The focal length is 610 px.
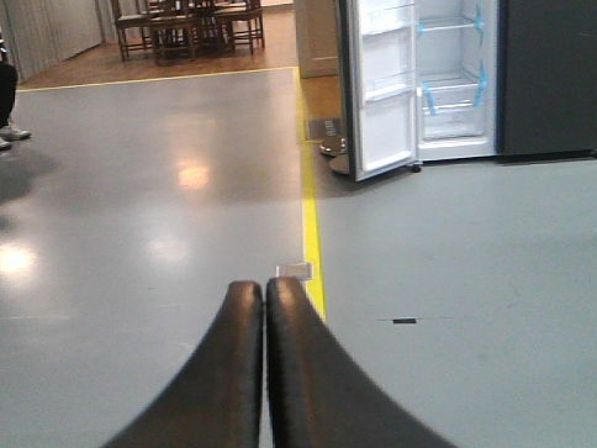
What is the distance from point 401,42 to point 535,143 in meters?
0.786

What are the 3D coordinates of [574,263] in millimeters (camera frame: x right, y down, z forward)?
(850, 118, 1980)

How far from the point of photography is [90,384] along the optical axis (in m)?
1.623

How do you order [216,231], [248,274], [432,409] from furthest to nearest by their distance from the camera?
[216,231], [248,274], [432,409]

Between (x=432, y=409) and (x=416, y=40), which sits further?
(x=416, y=40)

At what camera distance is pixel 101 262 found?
225.5 cm

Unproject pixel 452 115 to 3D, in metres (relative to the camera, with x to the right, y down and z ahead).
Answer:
(0.709, -0.504, 2.853)

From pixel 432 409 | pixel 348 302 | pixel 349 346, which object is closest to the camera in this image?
pixel 432 409

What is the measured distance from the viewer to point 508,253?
6.792ft

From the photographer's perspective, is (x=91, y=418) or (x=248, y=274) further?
(x=248, y=274)

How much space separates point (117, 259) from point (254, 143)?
137.5cm

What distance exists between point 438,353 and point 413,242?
2.019 ft

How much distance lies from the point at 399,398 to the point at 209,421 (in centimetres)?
149.0

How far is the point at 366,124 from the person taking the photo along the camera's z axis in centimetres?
255.1

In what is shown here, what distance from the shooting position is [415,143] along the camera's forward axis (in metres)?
2.772

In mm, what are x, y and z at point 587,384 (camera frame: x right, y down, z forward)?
(660, 364, 1494)

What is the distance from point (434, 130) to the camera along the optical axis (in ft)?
9.459

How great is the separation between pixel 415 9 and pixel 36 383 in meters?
1.960

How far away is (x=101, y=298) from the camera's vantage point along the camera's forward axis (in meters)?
2.012

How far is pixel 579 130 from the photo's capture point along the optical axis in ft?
9.067

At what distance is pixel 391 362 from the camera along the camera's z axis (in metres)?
1.617

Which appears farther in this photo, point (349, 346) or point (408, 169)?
point (408, 169)

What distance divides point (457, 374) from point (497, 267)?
0.559 m
